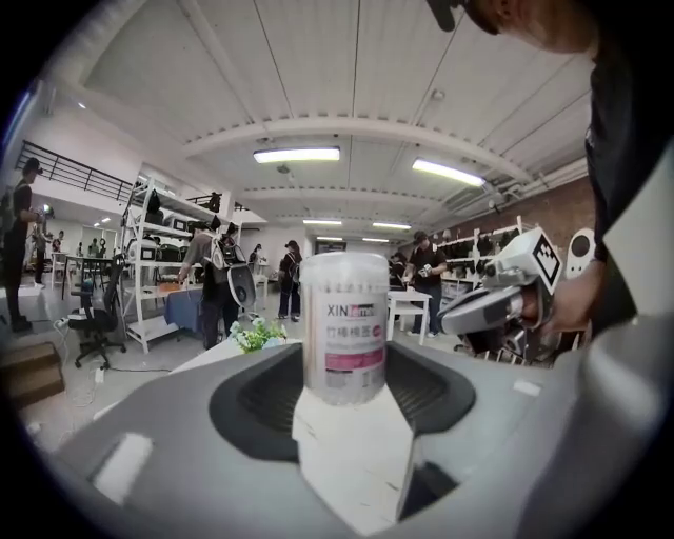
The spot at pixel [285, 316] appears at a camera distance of 124.6 inches.
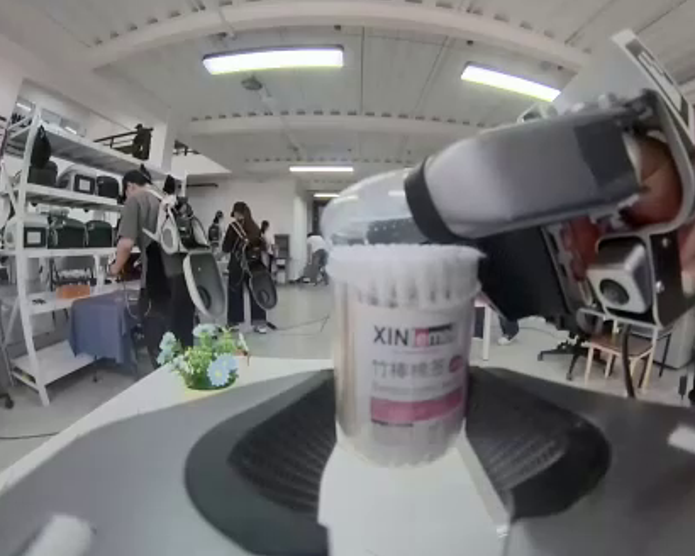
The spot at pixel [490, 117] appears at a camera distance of 108.5 inches.
